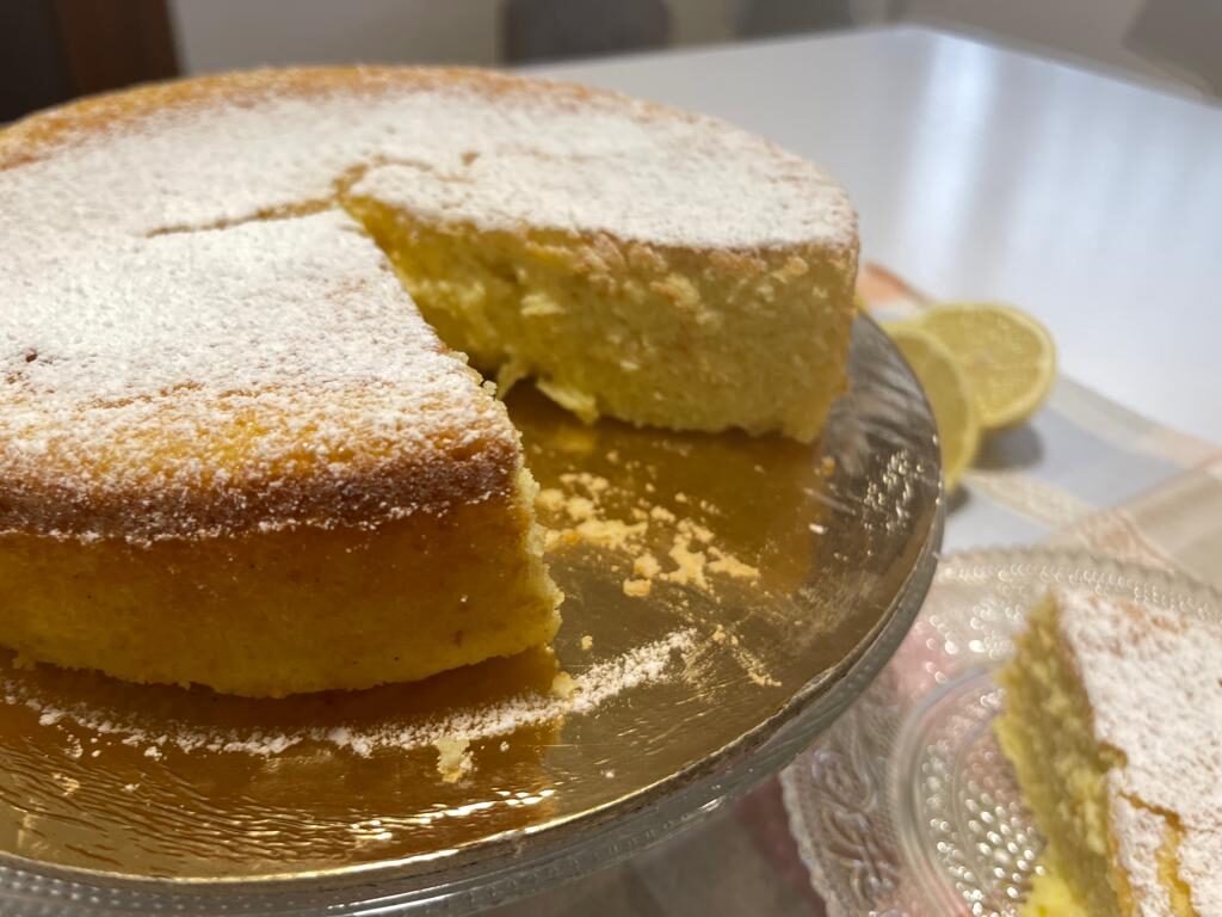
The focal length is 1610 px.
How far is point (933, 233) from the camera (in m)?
0.694
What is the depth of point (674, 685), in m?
0.379
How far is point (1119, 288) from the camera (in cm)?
65.2
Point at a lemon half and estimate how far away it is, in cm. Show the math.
Location: (943, 397)
Edge pixels: (914, 322), (968, 465)
Span in the image = √((968 - 914)² + (465 - 322)²) = 153 px
Actual span ≈ 5.0 cm
Depth = focal length · actual span / span in the image = 1610 · 5.0 / 153 = 52.6 cm
